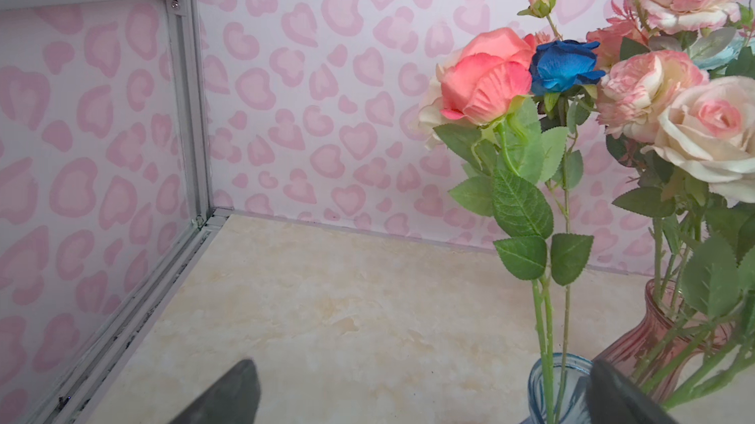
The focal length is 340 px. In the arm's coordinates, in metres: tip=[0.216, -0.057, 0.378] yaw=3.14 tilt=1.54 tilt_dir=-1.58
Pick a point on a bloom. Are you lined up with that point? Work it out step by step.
Bloom: pixel (723, 136)
Where the gripper would land if it went straight down: below the image
Offset right in the image: about 0.187 m
Offset up in the image: about 0.144 m
Image right, in the arm's axes = (cos(yaw), sin(yaw)) = (cos(3.14), sin(3.14)) = (-1.000, 0.002)
Image up, in the arm's axes = (-sin(yaw), cos(yaw)) = (-0.002, -1.000)
Move = offset right * image right + offset up * image up = 0.187 * (-1.000, 0.002) + 0.144 * (-0.002, -1.000) = (-0.187, -0.144) m
Target = tip + move = (0.216, -0.057) + (-0.187, -0.144) = (0.029, -0.201) m
Length of the move = sqrt((-0.187)^2 + (-0.144)^2) = 0.236 m
Lined up (within 0.02 m)? 0.236 >= 0.02, so no
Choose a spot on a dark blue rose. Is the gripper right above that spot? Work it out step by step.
Dark blue rose: pixel (565, 60)
Where the gripper would land if it went straight down: below the image
Offset right in the image: about 0.100 m
Offset up in the image: about 0.214 m
Image right, in the arm's axes = (cos(yaw), sin(yaw)) = (cos(3.14), sin(3.14)) = (-1.000, 0.002)
Image up, in the arm's axes = (-sin(yaw), cos(yaw)) = (-0.002, -1.000)
Move = offset right * image right + offset up * image up = 0.100 * (-1.000, 0.002) + 0.214 * (-0.002, -1.000) = (-0.100, -0.214) m
Target = tip + move = (0.216, -0.057) + (-0.100, -0.214) = (0.116, -0.271) m
Length of the move = sqrt((-0.100)^2 + (-0.214)^2) = 0.236 m
Lined up (within 0.02 m)? 0.236 >= 0.02, so no
